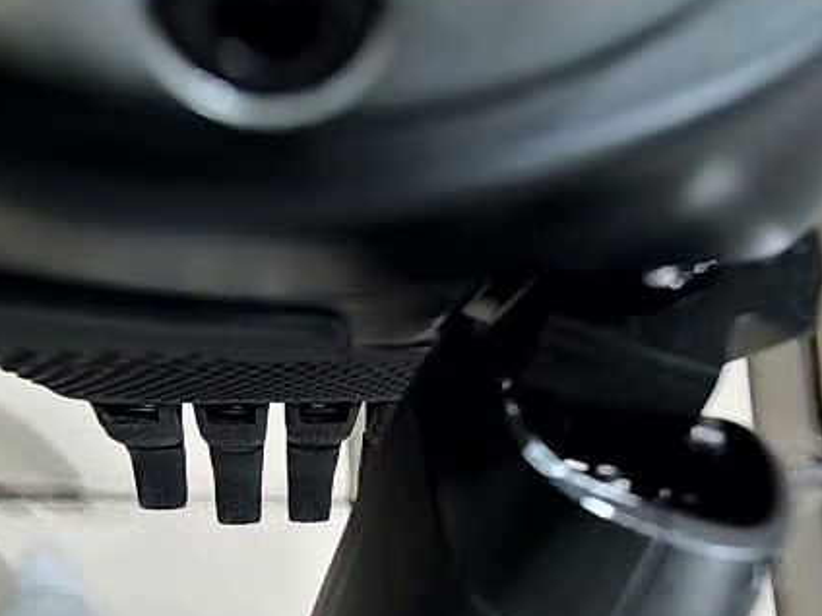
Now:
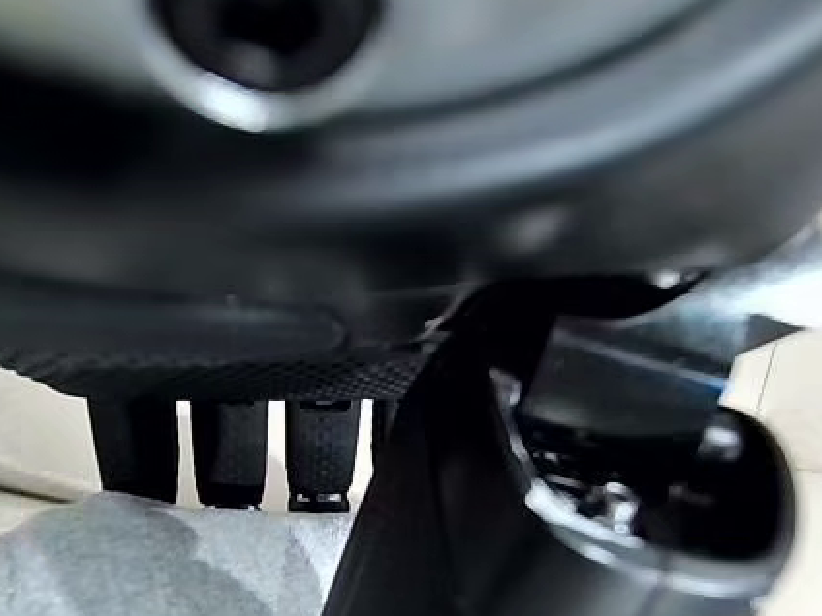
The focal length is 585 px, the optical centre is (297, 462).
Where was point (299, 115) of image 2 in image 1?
moved
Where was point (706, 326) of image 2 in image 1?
moved
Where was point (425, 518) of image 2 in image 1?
on the gripper
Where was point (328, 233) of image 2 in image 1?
on the gripper
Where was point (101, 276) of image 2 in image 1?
on the gripper
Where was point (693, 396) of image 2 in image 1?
on the gripper
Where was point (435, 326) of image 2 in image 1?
on the gripper
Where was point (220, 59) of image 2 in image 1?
on the gripper
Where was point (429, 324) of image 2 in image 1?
on the gripper
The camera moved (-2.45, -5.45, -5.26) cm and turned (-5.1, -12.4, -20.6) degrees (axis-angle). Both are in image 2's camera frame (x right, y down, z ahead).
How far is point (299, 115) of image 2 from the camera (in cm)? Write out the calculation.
In image 1: it moved, so can't triangulate
Depth ≈ 4.8 cm
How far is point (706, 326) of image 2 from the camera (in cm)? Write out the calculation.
In image 1: it moved, so can't triangulate
Depth ≈ 5.7 cm
